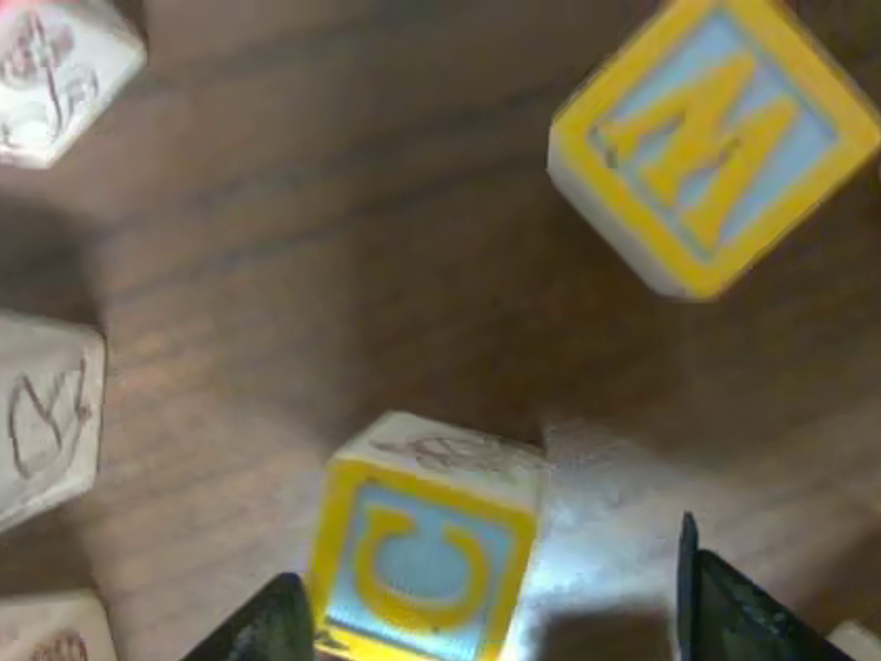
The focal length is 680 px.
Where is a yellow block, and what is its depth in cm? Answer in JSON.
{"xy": [434, 491], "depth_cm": 9.3}
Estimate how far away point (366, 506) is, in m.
0.094
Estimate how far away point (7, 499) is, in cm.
10.9
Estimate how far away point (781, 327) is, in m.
0.115
